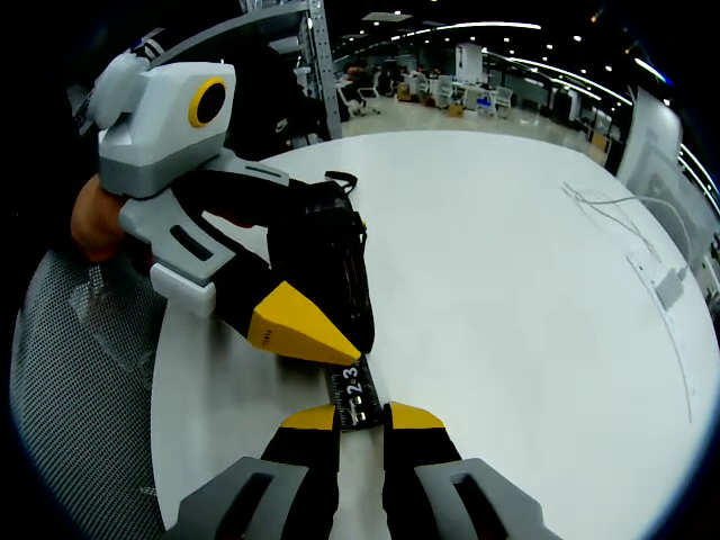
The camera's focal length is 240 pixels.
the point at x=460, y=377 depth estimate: 12.8 cm.
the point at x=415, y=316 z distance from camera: 15.6 cm.
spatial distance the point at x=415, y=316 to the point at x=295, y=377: 8.8 cm.
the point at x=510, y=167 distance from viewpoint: 30.4 cm.
